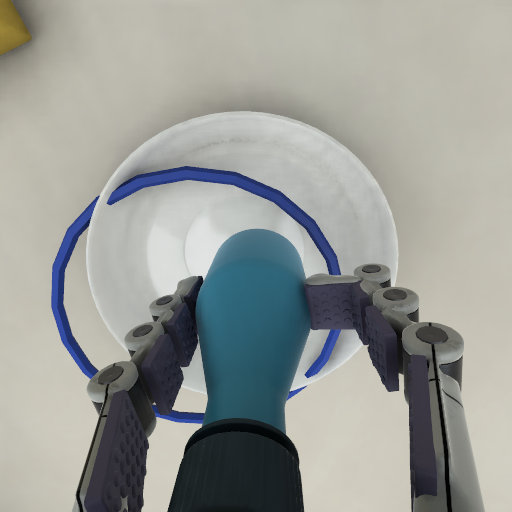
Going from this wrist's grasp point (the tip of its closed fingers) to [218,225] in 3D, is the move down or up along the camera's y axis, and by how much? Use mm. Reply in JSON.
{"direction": "up", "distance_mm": 45}

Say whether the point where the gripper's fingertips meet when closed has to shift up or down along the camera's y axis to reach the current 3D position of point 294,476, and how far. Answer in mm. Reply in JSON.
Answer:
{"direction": "down", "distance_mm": 28}

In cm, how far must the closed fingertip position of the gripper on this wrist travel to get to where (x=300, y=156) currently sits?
10.4

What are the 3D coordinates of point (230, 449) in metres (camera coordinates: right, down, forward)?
(-0.006, 0.042, 0.065)

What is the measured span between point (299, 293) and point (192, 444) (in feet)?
0.230

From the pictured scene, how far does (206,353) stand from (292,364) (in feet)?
0.100

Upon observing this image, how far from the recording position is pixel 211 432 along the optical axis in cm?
7.2

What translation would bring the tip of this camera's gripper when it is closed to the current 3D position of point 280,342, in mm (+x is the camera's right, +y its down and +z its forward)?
(4, 9, -46)

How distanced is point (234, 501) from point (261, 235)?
0.401ft

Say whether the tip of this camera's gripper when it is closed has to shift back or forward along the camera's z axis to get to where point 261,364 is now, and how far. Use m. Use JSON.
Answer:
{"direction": "back", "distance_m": 0.055}

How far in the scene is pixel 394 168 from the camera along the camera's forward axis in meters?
0.232

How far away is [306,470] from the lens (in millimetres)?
354

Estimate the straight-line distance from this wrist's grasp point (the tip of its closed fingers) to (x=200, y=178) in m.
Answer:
0.080

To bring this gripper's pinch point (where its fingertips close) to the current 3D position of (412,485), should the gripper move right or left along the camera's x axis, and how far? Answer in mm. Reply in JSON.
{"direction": "right", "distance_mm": 26}

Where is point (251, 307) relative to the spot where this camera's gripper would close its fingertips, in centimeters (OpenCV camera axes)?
(-0.6, -0.2, -3.8)

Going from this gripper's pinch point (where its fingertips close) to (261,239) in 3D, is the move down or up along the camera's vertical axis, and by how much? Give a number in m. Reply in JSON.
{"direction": "up", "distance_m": 0.030}

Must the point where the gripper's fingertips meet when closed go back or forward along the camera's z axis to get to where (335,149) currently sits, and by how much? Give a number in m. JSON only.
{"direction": "forward", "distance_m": 0.023}

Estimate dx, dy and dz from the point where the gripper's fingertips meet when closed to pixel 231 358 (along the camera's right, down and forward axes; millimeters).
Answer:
(-12, 12, -53)

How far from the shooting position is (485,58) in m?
0.208

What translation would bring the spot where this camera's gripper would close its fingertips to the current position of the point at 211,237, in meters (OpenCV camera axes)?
(-0.040, -0.036, 0.091)
